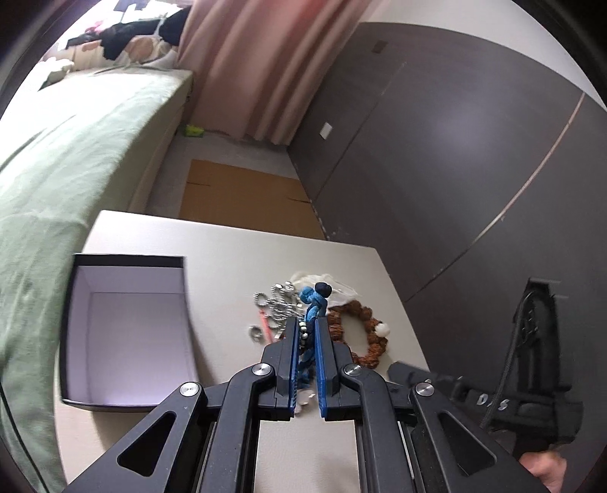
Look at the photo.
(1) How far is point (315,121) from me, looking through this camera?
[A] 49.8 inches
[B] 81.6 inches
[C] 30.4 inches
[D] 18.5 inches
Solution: A
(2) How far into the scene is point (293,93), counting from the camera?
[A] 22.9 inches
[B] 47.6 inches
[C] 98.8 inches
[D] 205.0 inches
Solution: B
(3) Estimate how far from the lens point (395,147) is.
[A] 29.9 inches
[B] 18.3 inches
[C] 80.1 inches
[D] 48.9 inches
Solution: A
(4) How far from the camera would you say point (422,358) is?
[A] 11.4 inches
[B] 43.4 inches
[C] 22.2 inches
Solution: A
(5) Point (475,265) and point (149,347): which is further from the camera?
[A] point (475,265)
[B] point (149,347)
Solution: A
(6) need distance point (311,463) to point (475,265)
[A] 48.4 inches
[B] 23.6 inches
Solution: B
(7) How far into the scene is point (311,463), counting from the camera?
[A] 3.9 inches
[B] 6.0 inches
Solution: B
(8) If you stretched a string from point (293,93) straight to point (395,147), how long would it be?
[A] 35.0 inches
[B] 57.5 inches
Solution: A
